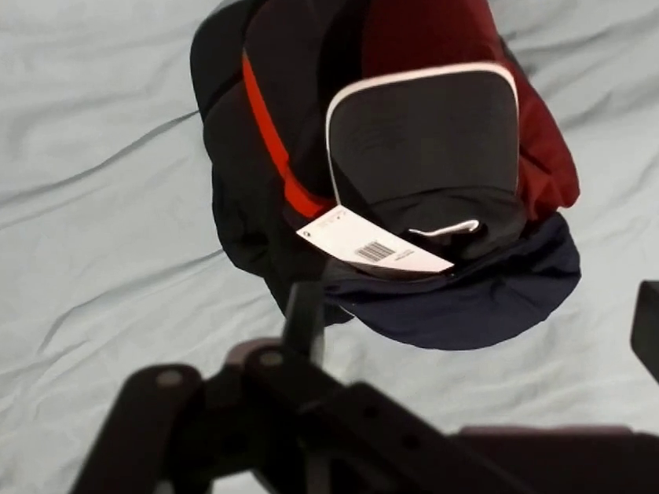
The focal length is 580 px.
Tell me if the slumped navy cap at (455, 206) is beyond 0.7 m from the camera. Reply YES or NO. NO.
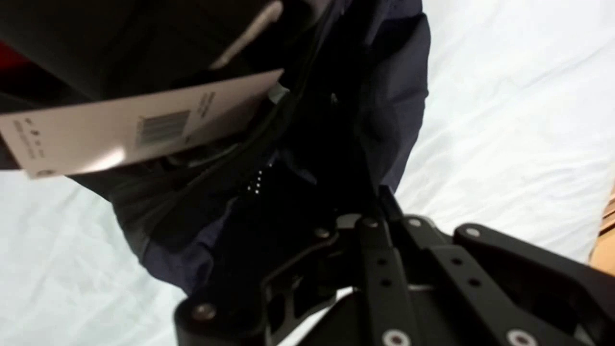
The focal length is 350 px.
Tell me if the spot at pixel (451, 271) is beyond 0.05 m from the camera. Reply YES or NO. YES.
